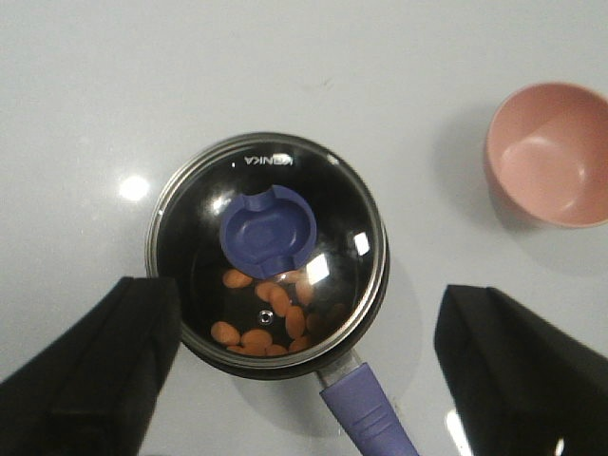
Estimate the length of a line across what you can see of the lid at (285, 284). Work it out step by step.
True size ~ 17.5 cm
Opposite edges: (213, 146), (325, 361)
Size in the image = sqrt((325 - 213)**2 + (361 - 146)**2) = 242 px
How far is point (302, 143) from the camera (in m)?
0.358
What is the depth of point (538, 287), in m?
0.418
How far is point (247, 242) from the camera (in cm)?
28.6
